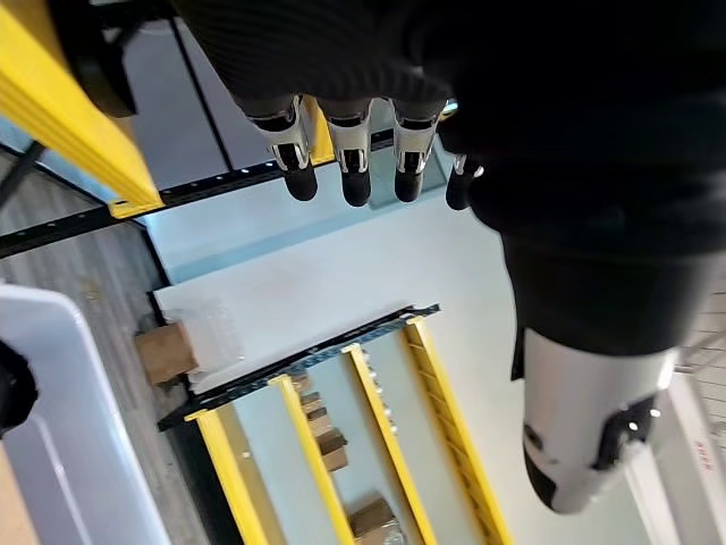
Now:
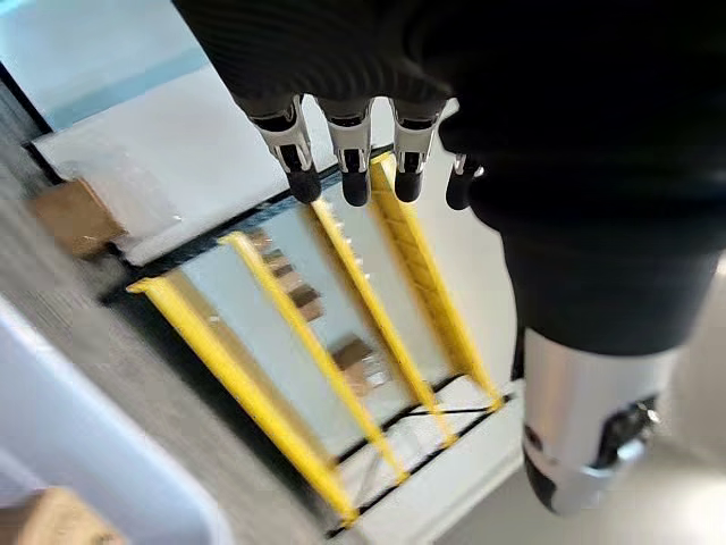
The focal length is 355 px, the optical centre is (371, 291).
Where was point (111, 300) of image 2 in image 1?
[169, 426]
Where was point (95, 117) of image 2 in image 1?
[204, 279]
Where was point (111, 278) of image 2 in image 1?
[175, 405]
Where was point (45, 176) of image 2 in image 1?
[155, 319]
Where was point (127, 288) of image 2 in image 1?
[185, 417]
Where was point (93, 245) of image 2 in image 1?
[171, 376]
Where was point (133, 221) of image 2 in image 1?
[207, 358]
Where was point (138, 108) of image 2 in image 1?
[236, 275]
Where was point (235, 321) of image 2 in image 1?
[264, 459]
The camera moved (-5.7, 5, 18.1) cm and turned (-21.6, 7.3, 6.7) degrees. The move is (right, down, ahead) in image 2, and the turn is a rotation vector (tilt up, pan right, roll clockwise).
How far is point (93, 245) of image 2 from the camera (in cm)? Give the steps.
In image 1: (171, 376)
Lens distortion: small
With the camera's turn undone = (171, 376) rotated by (21.6, -7.3, -6.7) degrees = (118, 268)
Disparity in x = 118 − 93 = 25 px
Pixels from centre = 118 − 371 = -253 px
Depth = (focal length × move right − pixels from centre × move ahead) / disparity = (355 × (-5.7) − (-253) × 18.1) / 25 = (-2023.5 − (-4579.3)) / 25 = 2555.8 / 25 = 102.2 cm
